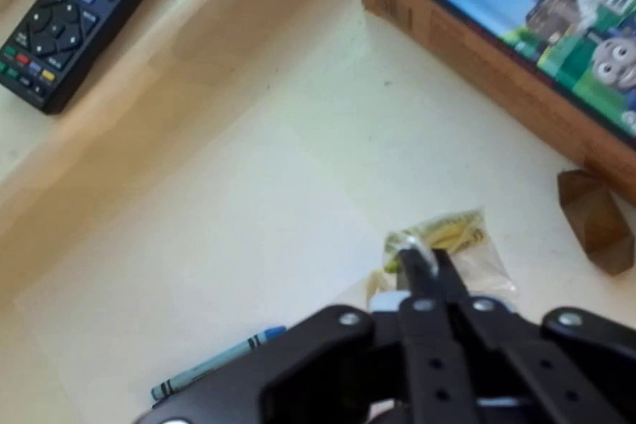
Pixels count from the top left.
Any idea how far the black remote at (58, 38) is from the brown faceted block at (596, 222)? Tell me briefly. -> Approximately 12.2 inches.
Can you estimate how long the brown faceted block is? Tell me briefly. -> It comes to about 2.5 inches.
Which object lies further away from the lens, the white paper sheet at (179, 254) or the black remote? Tell me briefly. -> My answer is the white paper sheet.
